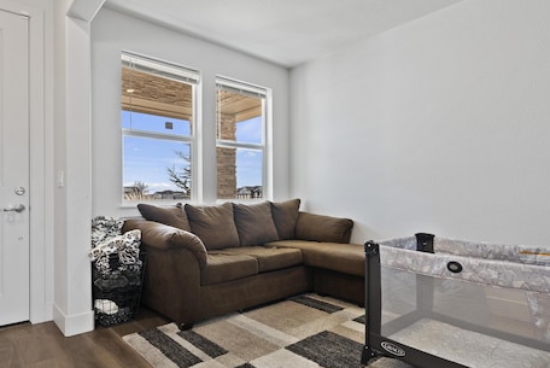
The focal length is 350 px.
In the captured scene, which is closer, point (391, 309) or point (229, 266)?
point (391, 309)

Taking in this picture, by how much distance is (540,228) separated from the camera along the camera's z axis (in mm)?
2733

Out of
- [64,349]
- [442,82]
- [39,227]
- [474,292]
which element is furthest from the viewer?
[442,82]

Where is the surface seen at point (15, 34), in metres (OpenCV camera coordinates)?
(-1.92, -1.11, 2.45)

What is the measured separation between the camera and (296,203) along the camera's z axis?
423 centimetres

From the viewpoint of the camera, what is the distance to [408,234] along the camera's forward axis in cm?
349

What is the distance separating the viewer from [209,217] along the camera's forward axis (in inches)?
131

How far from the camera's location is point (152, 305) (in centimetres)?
273

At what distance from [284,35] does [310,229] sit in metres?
2.11

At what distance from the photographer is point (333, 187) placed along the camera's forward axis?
4.15 metres

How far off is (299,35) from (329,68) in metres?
0.67

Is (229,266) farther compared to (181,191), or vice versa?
(181,191)

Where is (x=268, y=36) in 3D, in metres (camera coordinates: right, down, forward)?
(-0.08, -1.55, 3.72)

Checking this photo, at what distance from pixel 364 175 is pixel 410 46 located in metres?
1.33

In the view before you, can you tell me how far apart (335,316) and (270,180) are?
2127mm

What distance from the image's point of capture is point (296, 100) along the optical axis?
463 centimetres

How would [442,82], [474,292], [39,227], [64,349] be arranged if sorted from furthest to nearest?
[442,82] → [39,227] → [64,349] → [474,292]

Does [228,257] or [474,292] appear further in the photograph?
[228,257]

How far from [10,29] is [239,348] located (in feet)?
9.10

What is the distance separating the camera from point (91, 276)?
241cm

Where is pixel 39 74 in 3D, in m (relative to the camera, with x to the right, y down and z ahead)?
(-1.81, -0.84, 2.54)

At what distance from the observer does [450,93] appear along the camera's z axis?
3234mm

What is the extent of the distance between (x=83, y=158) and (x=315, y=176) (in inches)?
107
